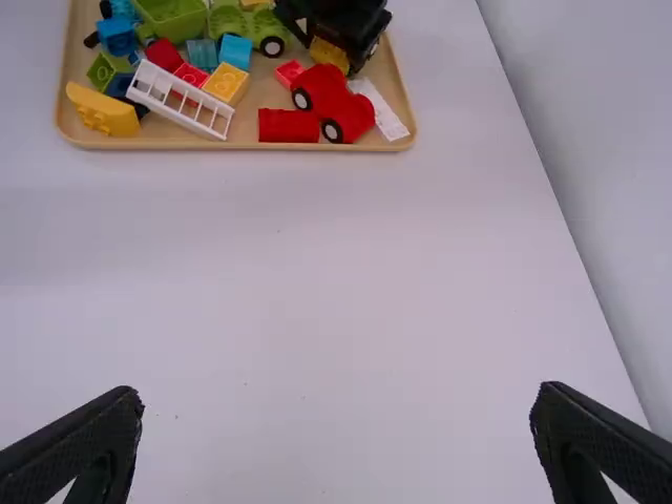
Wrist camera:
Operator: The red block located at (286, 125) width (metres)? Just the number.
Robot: 0.034
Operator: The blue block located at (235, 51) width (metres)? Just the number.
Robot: 0.034
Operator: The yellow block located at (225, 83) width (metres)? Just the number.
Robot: 0.036
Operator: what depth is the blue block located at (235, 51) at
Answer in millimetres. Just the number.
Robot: 451
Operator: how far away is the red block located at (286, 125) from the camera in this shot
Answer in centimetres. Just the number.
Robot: 43.1
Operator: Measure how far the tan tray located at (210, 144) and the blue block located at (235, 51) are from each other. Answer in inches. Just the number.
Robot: 4.7
